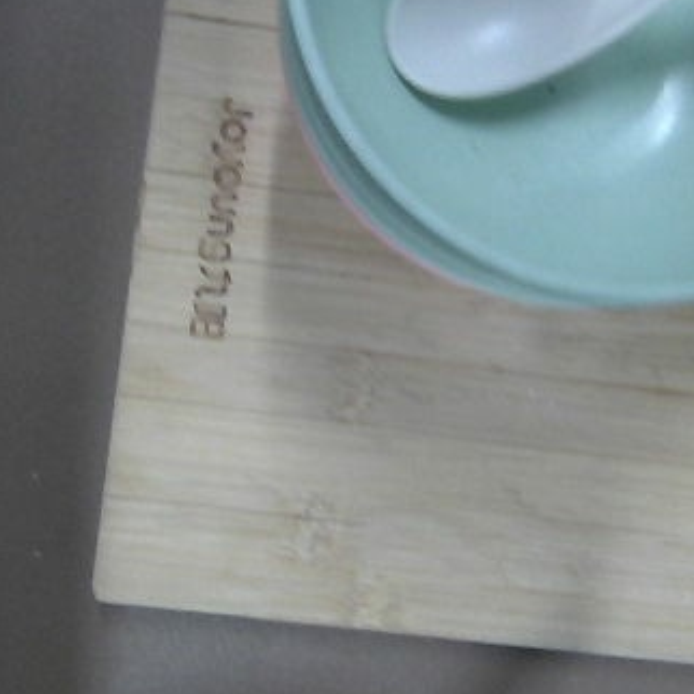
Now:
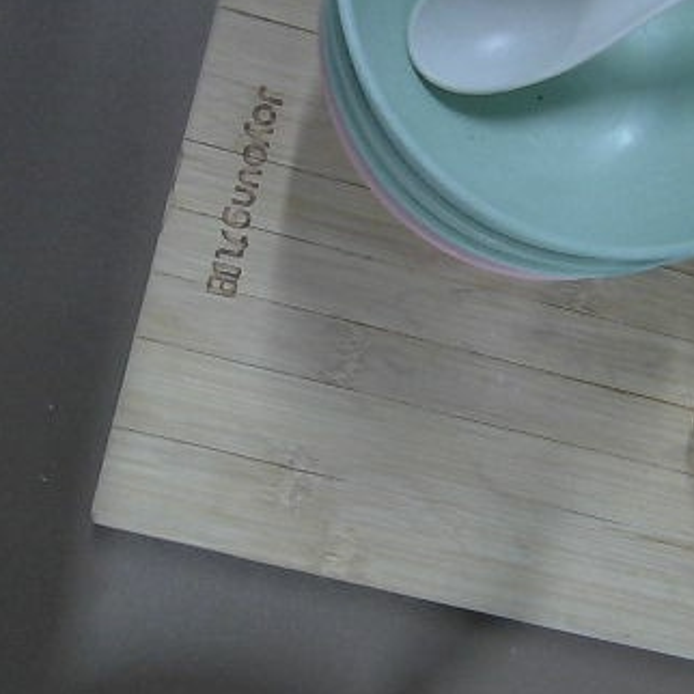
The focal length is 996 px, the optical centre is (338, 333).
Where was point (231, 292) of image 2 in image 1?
[218, 333]
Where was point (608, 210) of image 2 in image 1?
[646, 224]
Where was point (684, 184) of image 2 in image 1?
out of view
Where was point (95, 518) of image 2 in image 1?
[99, 595]
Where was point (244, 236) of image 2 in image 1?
[226, 270]
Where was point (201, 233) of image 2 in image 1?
[177, 273]
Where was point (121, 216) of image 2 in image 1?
[87, 257]
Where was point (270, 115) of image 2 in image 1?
[240, 130]
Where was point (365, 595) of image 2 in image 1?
[405, 640]
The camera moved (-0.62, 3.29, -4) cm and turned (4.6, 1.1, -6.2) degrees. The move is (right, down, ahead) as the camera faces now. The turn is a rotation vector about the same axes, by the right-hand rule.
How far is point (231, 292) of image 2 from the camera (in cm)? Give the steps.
Same point in image 1: (218, 333)
Lens distortion: small
Corrected for the turn = (218, 333) rotated by (-4.6, -1.1, 6.2) degrees = (195, 399)
Disparity in y = 399 - 292 = 107 px
Pixels from centre = 399 - 333 = 66 px
Depth = (focal length × move down - pixels from centre × move ahead) / disparity = (996 × 3.29 - 66 × (-4)) / 107 = (3276.84 - (-264)) / 107 = 3540.84 / 107 = 33.1 cm
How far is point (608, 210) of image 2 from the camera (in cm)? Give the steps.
Same point in image 1: (646, 224)
Lens distortion: small
Corrected for the turn = (646, 224) rotated by (-4.6, -1.1, 6.2) degrees = (630, 337)
Disparity in y = 337 - 210 = 127 px
Pixels from centre = 337 - 333 = 4 px
Depth = (focal length × move down - pixels from centre × move ahead) / disparity = (996 × 3.29 - 4 × (-4)) / 127 = (3276.84 - (-16)) / 127 = 3292.84 / 127 = 25.9 cm
